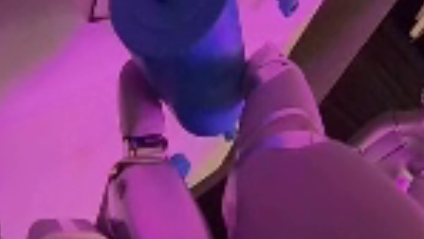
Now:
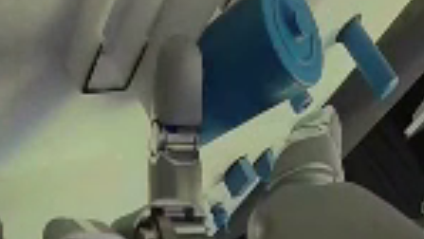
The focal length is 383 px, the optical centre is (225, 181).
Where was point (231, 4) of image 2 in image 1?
out of view
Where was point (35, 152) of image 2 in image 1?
[54, 83]
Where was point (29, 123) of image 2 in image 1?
[47, 58]
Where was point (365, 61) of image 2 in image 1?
out of view
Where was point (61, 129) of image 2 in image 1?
[74, 59]
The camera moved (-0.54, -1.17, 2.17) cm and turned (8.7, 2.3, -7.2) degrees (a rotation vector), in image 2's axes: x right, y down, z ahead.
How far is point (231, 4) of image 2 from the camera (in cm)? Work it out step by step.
Match in image 1: out of view, so can't triangulate
Estimated depth ~ 11.9 cm
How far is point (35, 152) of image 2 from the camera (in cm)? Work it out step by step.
Match in image 1: (54, 83)
Lens distortion: too large to triangulate
Estimated depth ~ 14.2 cm
